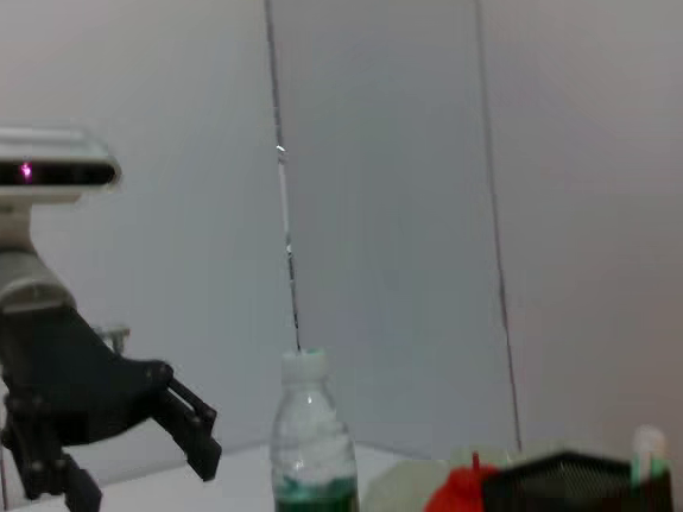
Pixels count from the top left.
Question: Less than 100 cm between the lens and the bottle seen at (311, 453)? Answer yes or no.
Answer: yes

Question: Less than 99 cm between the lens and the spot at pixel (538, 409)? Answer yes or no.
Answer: yes

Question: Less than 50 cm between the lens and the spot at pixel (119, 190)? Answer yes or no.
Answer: no

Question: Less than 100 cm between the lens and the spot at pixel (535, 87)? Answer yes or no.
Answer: yes

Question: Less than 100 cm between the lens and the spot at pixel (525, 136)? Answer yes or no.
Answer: yes

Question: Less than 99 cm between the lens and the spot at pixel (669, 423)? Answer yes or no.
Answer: yes

